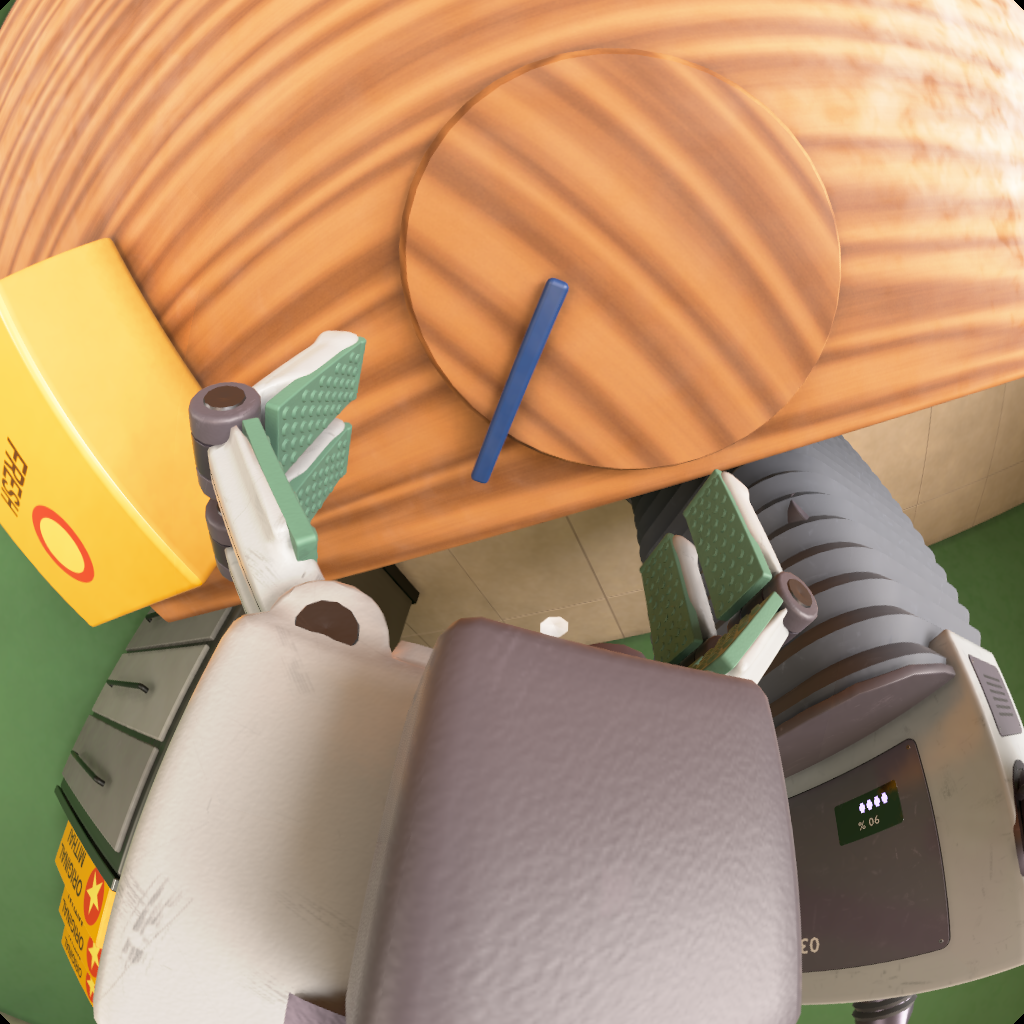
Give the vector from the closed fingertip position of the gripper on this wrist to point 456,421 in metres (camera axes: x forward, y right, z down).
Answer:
(0.191, -0.046, -0.055)

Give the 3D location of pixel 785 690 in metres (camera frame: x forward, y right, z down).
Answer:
(0.269, 0.212, 0.138)

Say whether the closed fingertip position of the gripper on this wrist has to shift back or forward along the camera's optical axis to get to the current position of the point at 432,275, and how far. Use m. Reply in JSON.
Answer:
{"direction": "forward", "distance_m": 0.102}

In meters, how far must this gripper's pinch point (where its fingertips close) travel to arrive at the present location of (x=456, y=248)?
0.17

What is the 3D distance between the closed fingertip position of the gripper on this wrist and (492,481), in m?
0.23

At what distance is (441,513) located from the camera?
388 millimetres

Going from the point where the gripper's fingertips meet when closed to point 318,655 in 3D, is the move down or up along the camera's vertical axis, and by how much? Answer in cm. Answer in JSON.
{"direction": "down", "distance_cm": 3.0}

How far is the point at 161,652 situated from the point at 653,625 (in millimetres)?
1426

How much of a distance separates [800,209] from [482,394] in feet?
0.81

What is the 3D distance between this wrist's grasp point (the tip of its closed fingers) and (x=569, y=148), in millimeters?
195

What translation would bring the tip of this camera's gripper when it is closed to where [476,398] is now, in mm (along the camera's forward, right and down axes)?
(155, -28, -64)

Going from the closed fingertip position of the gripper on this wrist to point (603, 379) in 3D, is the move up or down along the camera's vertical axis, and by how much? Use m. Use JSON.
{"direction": "up", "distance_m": 0.073}

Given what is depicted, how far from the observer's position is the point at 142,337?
0.26m

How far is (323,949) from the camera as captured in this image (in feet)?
0.07

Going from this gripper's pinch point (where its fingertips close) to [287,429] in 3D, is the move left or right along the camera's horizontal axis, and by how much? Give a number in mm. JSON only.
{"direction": "left", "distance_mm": 52}

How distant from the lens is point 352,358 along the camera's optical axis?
10.6cm

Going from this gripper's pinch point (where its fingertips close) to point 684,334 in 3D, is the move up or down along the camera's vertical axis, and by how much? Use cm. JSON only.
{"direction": "up", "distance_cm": 9.8}

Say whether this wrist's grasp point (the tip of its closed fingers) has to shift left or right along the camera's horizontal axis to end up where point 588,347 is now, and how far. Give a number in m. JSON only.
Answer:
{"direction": "right", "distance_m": 0.045}

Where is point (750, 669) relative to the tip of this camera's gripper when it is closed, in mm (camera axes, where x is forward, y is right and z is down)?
(-62, 44, 46)

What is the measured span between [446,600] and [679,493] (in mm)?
1355
